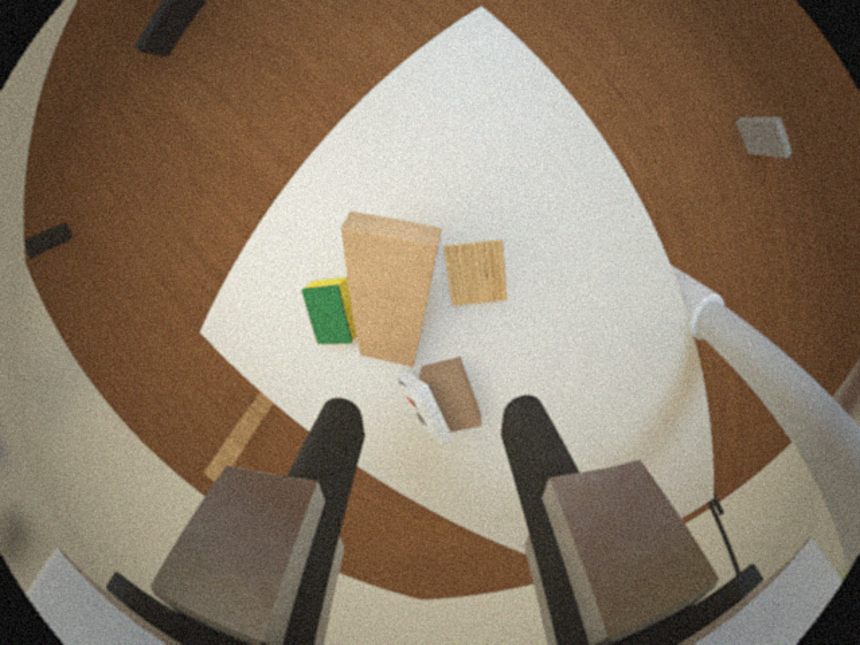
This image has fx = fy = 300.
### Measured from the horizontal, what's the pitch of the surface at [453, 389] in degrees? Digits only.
0

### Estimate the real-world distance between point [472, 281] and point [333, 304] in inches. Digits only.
7.7

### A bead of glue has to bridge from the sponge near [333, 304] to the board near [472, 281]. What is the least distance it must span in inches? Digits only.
5.8

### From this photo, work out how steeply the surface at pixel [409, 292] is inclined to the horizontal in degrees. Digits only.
30

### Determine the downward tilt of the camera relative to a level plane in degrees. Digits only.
62

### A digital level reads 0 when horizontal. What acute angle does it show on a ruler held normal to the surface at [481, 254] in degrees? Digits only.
90

